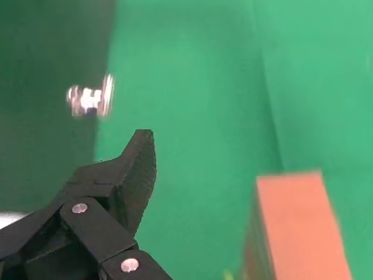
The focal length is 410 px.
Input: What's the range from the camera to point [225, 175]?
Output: 60.6 cm
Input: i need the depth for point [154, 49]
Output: 77.3 cm
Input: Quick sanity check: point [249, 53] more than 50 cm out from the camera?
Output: yes
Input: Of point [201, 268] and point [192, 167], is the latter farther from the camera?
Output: yes
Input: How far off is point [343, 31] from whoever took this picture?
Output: 74.2 cm
